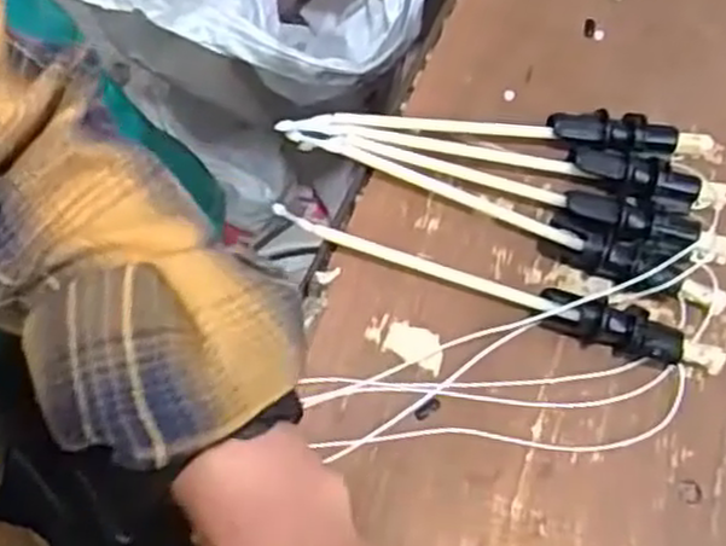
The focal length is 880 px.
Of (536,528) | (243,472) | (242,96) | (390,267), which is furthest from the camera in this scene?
(242,96)

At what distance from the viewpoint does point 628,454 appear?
16.17 inches

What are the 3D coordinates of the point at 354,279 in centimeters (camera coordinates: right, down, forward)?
(-0.4, 0.3, 43.2)

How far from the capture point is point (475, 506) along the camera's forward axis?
393mm

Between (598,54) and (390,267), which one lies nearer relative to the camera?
(390,267)

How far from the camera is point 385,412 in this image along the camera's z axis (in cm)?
40.6

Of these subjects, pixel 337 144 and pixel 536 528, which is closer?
pixel 536 528

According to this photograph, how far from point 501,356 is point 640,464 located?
77mm

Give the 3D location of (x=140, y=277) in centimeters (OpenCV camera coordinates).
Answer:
(-7.0, 0.1, 27.3)

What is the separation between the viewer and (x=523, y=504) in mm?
396

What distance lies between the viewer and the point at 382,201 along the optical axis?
45.3 centimetres

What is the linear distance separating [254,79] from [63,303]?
604mm

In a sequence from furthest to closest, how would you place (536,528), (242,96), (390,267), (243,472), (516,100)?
(242,96) → (516,100) → (390,267) → (536,528) → (243,472)

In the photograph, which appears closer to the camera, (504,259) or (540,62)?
(504,259)

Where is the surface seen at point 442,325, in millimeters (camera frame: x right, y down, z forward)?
(38, 25, 424)

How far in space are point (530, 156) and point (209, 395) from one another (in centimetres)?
26.1

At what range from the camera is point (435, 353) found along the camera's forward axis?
41.8 centimetres

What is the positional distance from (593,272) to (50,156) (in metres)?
0.272

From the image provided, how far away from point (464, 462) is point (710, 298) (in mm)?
149

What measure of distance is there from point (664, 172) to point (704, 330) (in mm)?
82

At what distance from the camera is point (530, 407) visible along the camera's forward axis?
0.415 metres

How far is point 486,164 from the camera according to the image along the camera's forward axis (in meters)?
0.454

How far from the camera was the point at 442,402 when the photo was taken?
0.410 m
